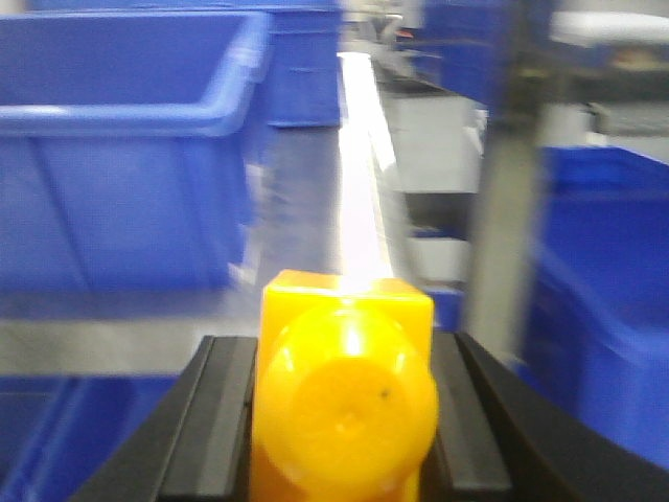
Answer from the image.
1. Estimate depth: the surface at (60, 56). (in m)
0.660 m or so.
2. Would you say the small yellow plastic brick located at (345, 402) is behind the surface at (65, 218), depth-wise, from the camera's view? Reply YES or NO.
NO
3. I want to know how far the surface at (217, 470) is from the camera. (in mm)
That's 79 mm.
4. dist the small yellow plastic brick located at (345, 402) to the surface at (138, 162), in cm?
roughly 33.6 cm
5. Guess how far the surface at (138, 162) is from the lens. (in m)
About 0.375 m from the camera.
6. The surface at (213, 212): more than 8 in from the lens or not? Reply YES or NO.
YES
